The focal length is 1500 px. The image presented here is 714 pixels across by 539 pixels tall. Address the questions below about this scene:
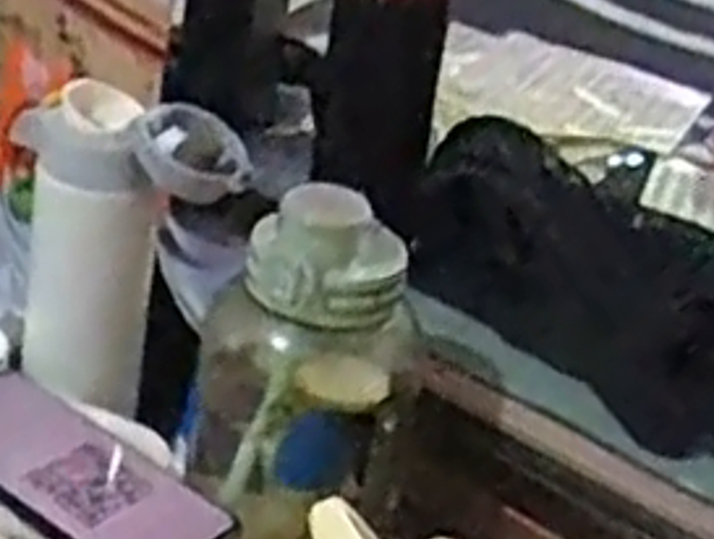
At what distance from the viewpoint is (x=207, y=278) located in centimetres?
84.7

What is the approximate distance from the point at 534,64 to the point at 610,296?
17.02 inches

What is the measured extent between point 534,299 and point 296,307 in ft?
0.67

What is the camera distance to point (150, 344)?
0.84 m

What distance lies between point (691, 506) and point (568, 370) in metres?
0.12

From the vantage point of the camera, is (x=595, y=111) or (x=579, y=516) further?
(x=595, y=111)

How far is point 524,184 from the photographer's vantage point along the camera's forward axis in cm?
83.2

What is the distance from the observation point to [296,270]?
0.66m

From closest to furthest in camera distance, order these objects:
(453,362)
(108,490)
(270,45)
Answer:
(108,490) → (453,362) → (270,45)

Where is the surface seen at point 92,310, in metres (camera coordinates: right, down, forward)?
(-0.135, 0.021, 0.763)

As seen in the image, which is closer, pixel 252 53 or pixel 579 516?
pixel 579 516

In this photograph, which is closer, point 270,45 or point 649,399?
point 649,399

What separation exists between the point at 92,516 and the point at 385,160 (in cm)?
29.1

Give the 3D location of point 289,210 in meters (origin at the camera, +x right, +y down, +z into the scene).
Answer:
(-0.031, -0.026, 0.676)

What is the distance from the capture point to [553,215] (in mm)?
827

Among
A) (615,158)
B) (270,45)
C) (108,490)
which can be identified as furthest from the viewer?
(615,158)

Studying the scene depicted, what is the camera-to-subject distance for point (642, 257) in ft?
2.67

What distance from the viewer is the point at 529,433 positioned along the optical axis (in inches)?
30.38

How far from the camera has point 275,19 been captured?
3.146 feet

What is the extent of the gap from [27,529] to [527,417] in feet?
0.84

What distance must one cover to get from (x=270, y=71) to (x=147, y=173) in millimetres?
262

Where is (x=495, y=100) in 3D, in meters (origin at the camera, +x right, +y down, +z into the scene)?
(0.103, -0.126, 1.127)

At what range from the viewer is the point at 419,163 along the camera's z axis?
85.6 cm
